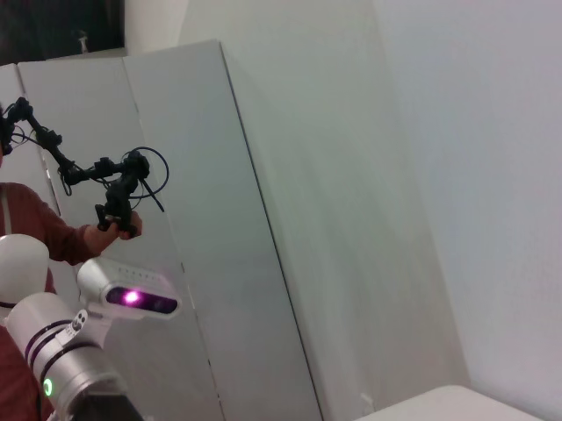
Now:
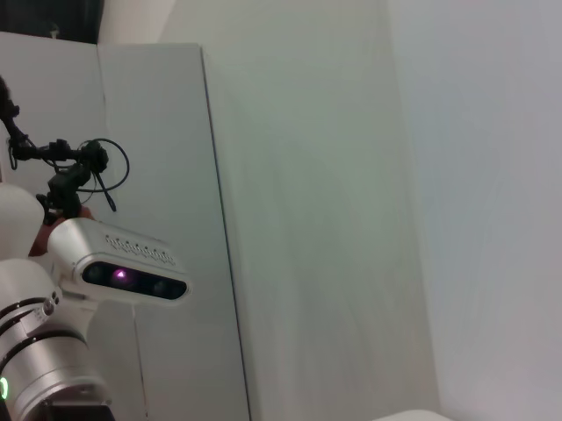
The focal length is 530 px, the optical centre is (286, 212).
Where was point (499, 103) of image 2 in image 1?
[485, 104]
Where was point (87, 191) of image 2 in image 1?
[136, 198]
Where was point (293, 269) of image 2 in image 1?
[333, 250]
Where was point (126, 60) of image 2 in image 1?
[151, 68]
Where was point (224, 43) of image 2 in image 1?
[240, 38]
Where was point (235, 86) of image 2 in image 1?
[256, 79]
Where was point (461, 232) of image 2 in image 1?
[468, 223]
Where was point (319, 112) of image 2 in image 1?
[336, 101]
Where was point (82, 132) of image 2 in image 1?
[121, 144]
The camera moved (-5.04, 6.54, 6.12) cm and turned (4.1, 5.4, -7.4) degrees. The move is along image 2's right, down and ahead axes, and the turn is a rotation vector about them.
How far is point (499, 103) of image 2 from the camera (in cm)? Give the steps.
Same point in image 1: (485, 104)
Lens distortion: small
With the camera's turn undone = (485, 104) rotated by (-4.1, -5.4, 7.4) degrees = (437, 168)
Shift in y = 168 - 103 = 65 px
Pixels from centre = 168 - 212 = -44 px
Depth = (focal length * move down - pixels from centre * move ahead) / shift = (530 * 6.54 - (-44) * 6.12) / 65 = (3466.2 - (-269.28)) / 65 = 3735.48 / 65 = 57.5 cm
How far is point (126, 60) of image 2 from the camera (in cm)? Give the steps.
Same point in image 1: (151, 68)
Lens distortion: small
With the camera's turn undone = (151, 68) rotated by (-4.1, -5.4, 7.4) degrees = (117, 85)
Shift in y = 85 - 60 = 25 px
Pixels from centre = 85 - 212 = -127 px
Depth = (focal length * move down - pixels from centre * move ahead) / shift = (530 * 6.54 - (-127) * 6.12) / 25 = (3466.2 - (-777.24)) / 25 = 4243.44 / 25 = 169.7 cm
